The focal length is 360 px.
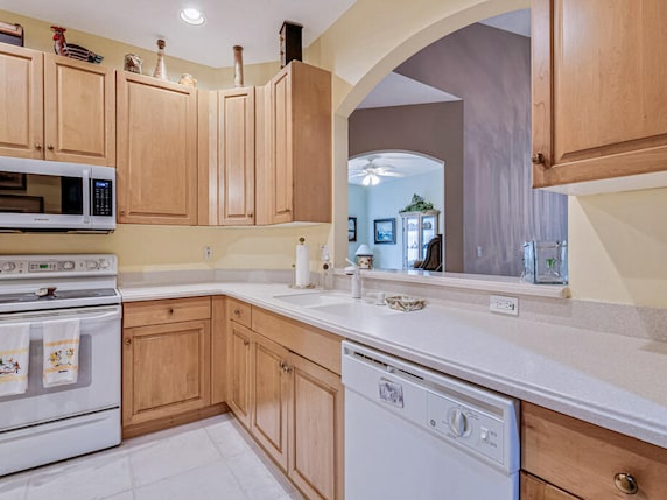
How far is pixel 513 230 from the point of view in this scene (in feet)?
14.9

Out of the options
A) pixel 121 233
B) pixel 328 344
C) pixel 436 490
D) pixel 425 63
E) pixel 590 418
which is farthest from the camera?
pixel 425 63

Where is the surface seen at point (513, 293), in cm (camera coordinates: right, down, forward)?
(70, 17, 141)

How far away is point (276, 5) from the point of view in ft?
7.17

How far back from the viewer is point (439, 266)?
445 centimetres

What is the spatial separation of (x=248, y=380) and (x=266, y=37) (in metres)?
2.34

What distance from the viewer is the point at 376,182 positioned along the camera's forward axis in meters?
7.19

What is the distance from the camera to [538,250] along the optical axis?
1426 millimetres

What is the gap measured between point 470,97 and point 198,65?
2.91 meters

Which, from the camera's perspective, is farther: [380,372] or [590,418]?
[380,372]

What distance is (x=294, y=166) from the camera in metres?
2.24

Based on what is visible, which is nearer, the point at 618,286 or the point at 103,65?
the point at 618,286

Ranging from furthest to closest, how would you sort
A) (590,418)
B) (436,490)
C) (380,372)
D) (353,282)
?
1. (353,282)
2. (380,372)
3. (436,490)
4. (590,418)

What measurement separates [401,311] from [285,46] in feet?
6.35

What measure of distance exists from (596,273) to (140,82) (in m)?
2.78

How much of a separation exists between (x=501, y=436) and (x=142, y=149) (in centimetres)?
258

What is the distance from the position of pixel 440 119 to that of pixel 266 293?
10.5 feet

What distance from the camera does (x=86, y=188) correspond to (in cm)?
214

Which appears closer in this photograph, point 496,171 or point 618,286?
point 618,286

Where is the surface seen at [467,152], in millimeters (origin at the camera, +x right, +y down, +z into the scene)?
(1534, -1130, 4171)

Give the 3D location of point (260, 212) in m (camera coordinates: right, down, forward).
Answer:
(-0.52, -0.26, 2.49)

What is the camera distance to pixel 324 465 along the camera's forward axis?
4.64ft

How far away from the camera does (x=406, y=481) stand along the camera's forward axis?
1029 mm
